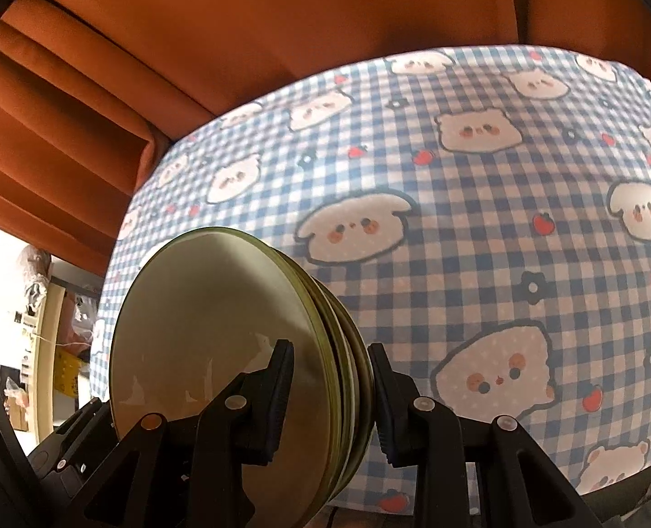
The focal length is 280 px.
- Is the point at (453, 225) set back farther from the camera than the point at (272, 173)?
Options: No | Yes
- No
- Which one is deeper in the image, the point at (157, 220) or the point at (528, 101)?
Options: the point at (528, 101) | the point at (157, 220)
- the point at (157, 220)
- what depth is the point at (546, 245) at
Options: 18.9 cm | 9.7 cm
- 18.9 cm
